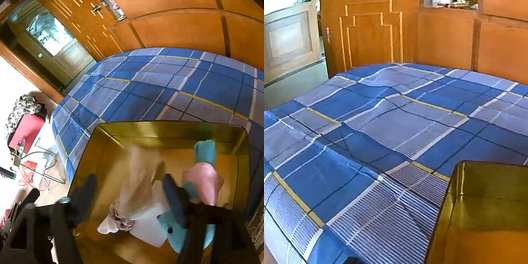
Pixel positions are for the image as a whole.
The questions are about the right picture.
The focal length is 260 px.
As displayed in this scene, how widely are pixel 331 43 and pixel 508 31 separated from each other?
1508mm

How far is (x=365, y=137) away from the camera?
43.5cm

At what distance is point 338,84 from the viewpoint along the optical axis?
2.280ft

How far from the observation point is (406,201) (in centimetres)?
29.5

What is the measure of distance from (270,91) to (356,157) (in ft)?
10.06

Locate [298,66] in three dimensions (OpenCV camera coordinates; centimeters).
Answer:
(-137.4, -93.2, 333.9)

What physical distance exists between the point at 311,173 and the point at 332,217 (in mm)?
104

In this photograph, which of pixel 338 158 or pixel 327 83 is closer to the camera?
pixel 338 158

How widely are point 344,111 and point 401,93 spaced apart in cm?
13.4

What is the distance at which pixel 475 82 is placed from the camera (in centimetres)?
60.8

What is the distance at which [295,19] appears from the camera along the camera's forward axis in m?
3.07

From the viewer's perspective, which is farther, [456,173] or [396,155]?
[396,155]

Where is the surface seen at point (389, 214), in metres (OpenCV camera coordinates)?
(-0.009, 0.092, 0.282)

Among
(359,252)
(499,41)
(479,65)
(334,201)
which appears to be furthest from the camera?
(479,65)

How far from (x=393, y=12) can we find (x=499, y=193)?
4.158 ft

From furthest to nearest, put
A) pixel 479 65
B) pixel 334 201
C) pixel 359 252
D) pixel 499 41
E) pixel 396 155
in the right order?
pixel 479 65 → pixel 499 41 → pixel 396 155 → pixel 334 201 → pixel 359 252

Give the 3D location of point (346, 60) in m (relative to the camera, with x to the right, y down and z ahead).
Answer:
(-0.365, -0.505, 1.769)

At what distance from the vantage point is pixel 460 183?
0.28m

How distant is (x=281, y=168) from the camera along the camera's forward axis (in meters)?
0.40

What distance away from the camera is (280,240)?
30.5 cm

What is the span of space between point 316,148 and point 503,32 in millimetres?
503

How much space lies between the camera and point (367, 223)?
27.5cm

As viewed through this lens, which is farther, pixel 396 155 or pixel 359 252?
pixel 396 155
